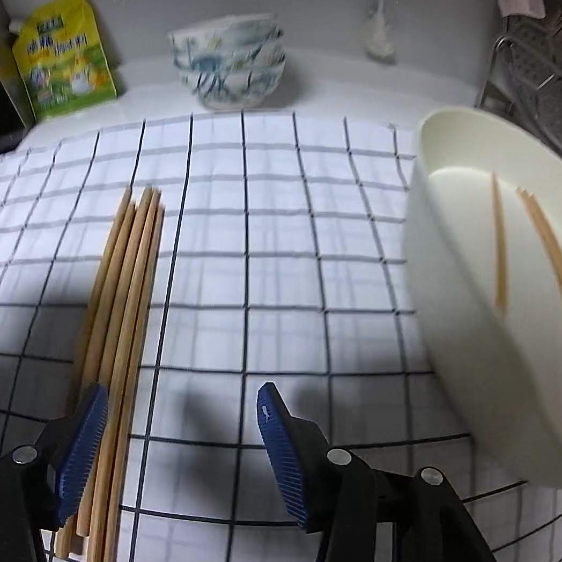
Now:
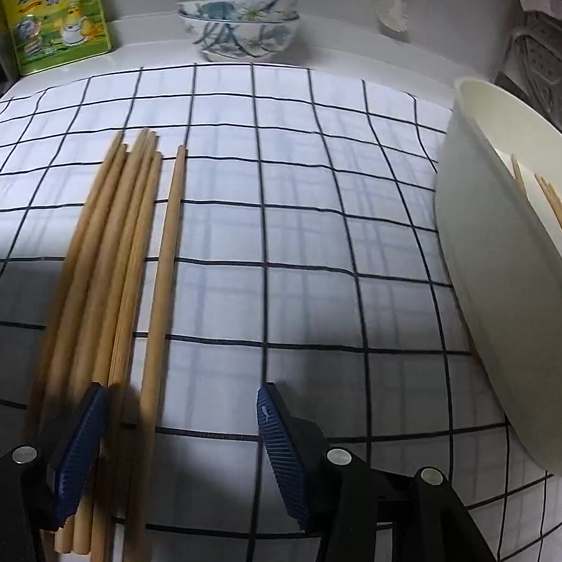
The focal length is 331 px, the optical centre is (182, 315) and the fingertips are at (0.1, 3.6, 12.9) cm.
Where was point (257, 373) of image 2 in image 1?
[238, 396]
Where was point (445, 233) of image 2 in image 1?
[410, 265]
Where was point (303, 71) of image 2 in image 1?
[289, 115]
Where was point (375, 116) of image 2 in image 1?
[356, 152]
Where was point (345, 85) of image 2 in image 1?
[328, 125]
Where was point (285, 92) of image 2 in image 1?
[271, 139]
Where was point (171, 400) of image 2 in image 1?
[170, 417]
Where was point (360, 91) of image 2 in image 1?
[341, 130]
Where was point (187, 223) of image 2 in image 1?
[184, 272]
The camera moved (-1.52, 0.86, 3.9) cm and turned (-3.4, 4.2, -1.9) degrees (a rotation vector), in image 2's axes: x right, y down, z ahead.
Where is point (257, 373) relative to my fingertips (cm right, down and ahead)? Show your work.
In image 1: (238, 396)
Lens distortion: small
Without the rotation = (238, 396) rotated by (3.4, -4.2, 1.9) degrees = (210, 376)
Shift in x = 210 - 257 = -47 px
Pixels from centre = 210 - 182 = 28 px
Depth = (focal length * move right - pixels from centre * move ahead) / shift = (331 * (-1.52) - 28 * 3.9) / (-47) = (-503.12 - 109.2) / (-47) = -612.32 / (-47) = 13.0 cm
Right of the camera ~ 3.1 cm
Down from the camera ~ 2.3 cm
From the fingertips = (right, down, depth) - fingertips = (3.1, 2.3, 13.0) - (0.1, 3.6, 12.9) = (3.0, -1.3, 0.1) cm
Between the fingers? maybe
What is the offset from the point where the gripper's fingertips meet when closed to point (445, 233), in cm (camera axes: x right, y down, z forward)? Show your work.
In image 1: (410, 265)
Lens distortion: too large to triangulate
Depth by eye ~ 13.0 cm
Right of the camera ~ 14.1 cm
Down from the camera ~ -4.4 cm
From the fingertips = (right, down, depth) - fingertips = (14.1, -4.4, 13.0) - (0.1, 3.6, 12.9) = (14.0, -8.0, 0.1) cm
Between the fingers? no
